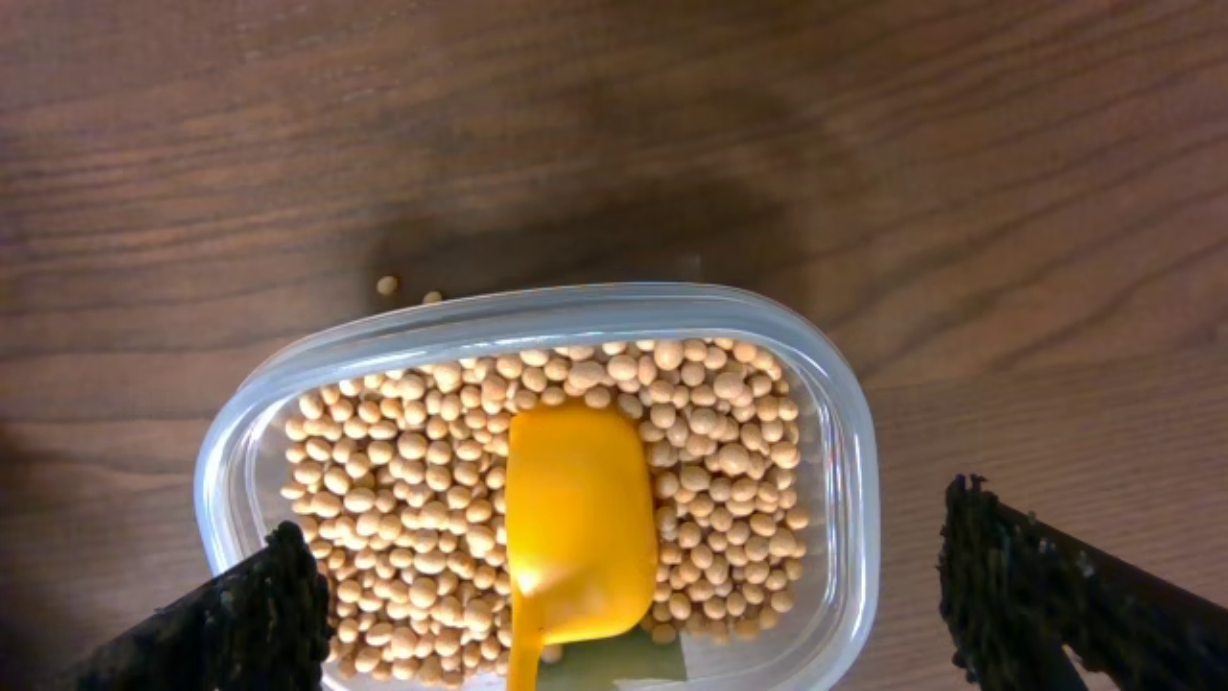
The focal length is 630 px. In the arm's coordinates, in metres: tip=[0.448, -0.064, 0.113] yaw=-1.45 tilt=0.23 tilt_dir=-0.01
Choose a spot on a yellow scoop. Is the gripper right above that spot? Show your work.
Yellow scoop: at (582, 530)
Spot straight below the gripper: (601, 428)
Error right in the image ≈ -0.006 m
Error up in the image ≈ -0.024 m
Image right, in the arm's axes = (cos(yaw), sin(yaw)) = (cos(-1.45), sin(-1.45)) = (0.121, -0.993)
Image up, in the arm's axes = (-sin(yaw), cos(yaw)) = (0.993, 0.121)
Move = error right × image right + error up × image up = -0.006 × (0.121, -0.993) + (-0.024) × (0.993, 0.121) = (-0.025, 0.003) m
Target = tip + move = (0.448, -0.064) + (-0.025, 0.003) = (0.423, -0.061) m
Distance to move = √((-0.025)² + 0.003²) = 0.025 m
Lined up (within 0.02 m)? 0.025 ≥ 0.02, so no
